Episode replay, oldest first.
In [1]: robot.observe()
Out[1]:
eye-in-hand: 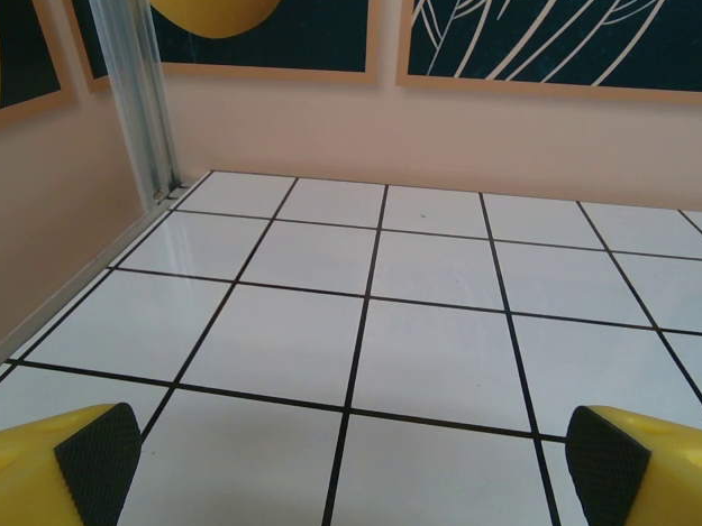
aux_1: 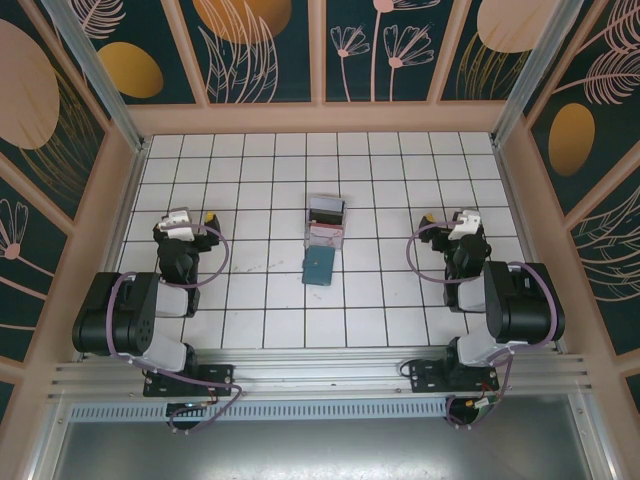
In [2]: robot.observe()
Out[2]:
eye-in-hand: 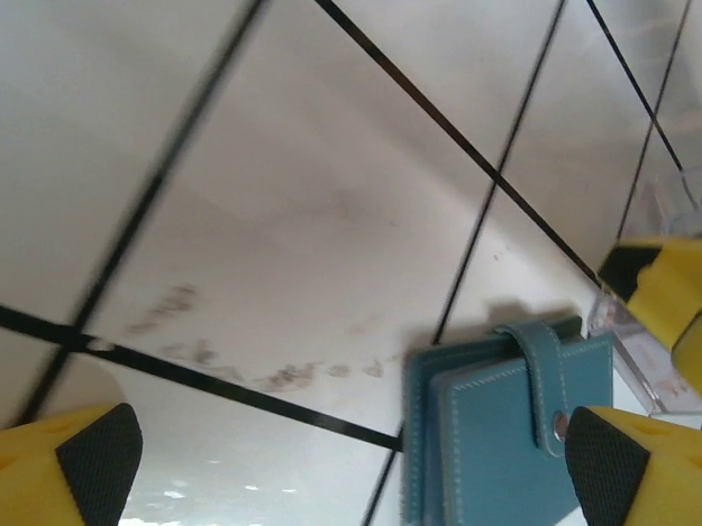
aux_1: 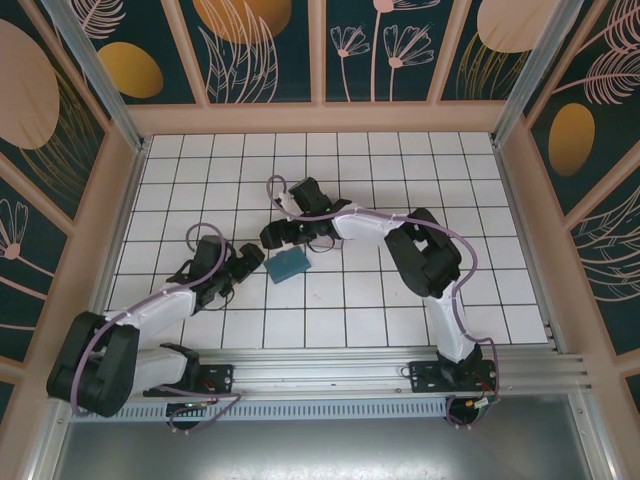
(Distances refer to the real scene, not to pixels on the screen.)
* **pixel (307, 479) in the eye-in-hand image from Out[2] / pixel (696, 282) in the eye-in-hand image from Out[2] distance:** 5.7 inches
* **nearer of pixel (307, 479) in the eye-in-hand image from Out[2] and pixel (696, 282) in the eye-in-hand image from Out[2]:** Pixel (307, 479) in the eye-in-hand image from Out[2]
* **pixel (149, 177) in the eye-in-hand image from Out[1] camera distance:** 19.4 inches
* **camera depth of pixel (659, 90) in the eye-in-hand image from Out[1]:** 16.2 inches
